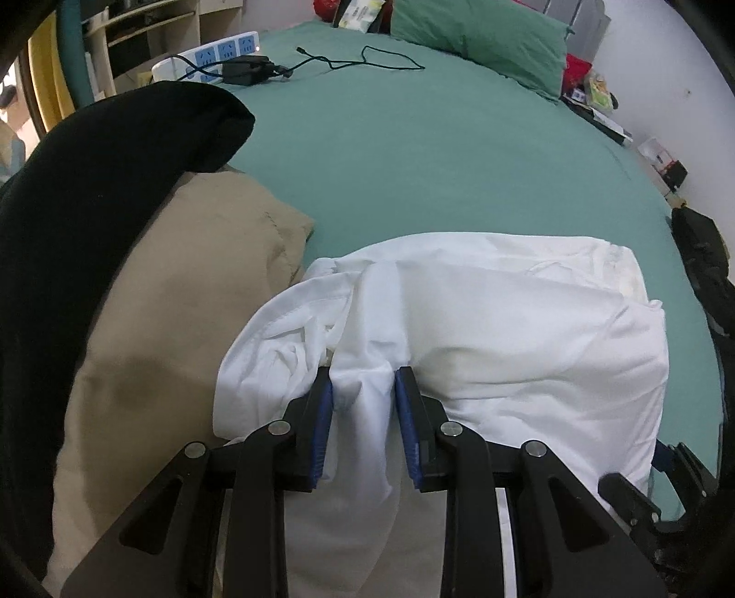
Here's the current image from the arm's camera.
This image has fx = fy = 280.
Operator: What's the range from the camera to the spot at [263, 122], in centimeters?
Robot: 23.6 cm, roughly.
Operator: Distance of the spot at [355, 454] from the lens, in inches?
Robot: I'd say 3.9 in.
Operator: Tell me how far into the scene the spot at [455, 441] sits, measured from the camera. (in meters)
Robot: Roughly 0.070 m.
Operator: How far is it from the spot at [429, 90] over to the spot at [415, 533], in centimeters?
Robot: I'd say 52.1 cm.
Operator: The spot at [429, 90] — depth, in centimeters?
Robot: It's 35.4 cm away.
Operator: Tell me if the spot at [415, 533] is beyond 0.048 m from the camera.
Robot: Yes.
